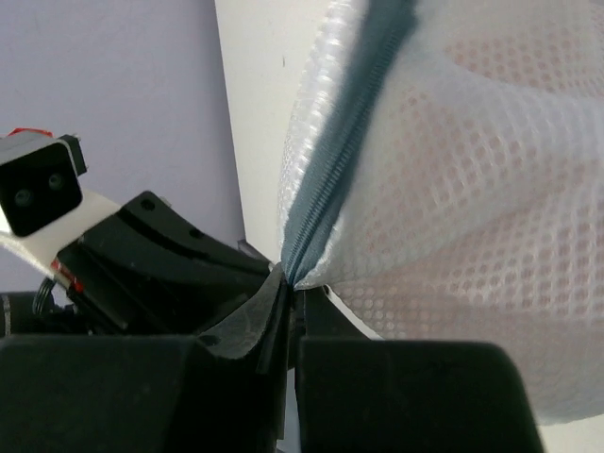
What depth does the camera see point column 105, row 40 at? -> 55.8 centimeters
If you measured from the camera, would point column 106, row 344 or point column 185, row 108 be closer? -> point column 106, row 344
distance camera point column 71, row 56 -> 54.3 centimeters
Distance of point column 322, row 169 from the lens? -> 11.2 centimeters
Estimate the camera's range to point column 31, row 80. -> 52.6 centimeters
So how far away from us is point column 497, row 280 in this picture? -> 12.2 centimeters
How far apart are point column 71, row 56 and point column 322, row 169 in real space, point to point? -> 60.6 centimeters
